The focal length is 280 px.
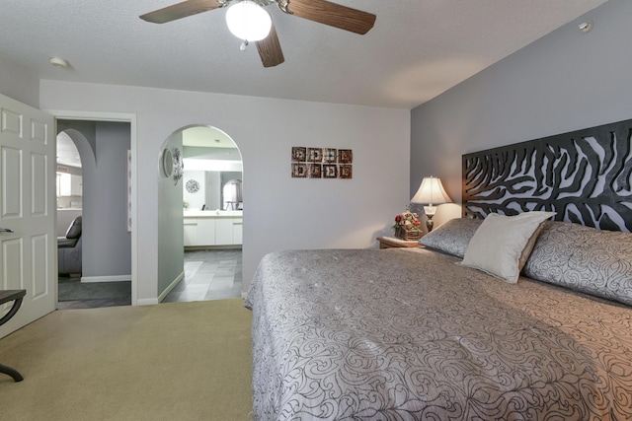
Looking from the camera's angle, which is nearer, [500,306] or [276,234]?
[500,306]

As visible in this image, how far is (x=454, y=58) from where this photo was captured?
242 centimetres

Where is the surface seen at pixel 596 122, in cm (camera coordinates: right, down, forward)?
(174, -54, 176)

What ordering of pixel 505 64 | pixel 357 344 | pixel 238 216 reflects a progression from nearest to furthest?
pixel 357 344 → pixel 505 64 → pixel 238 216

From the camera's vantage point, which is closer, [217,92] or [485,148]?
[485,148]

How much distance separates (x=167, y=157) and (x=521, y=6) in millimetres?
3603

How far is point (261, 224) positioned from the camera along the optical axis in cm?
342

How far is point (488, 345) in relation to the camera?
0.79 metres

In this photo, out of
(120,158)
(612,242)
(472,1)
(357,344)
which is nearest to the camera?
(357,344)

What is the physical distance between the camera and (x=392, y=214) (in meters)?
3.79

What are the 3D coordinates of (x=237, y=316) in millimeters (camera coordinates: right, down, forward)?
(-776, 1054, 2812)

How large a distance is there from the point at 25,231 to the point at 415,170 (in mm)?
4116

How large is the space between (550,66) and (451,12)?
2.84 feet

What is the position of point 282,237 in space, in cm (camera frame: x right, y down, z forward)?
(-41, 33, 349)

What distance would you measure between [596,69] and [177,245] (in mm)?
4500

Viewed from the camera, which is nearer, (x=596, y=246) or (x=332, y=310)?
(x=332, y=310)

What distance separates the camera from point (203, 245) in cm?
643

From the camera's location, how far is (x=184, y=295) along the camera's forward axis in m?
3.52

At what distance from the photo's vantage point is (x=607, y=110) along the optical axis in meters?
1.71

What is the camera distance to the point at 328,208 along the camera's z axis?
363 centimetres

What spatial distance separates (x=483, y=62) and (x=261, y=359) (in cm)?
287

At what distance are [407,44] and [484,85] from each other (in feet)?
3.10

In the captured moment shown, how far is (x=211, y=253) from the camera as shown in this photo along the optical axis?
20.2 ft
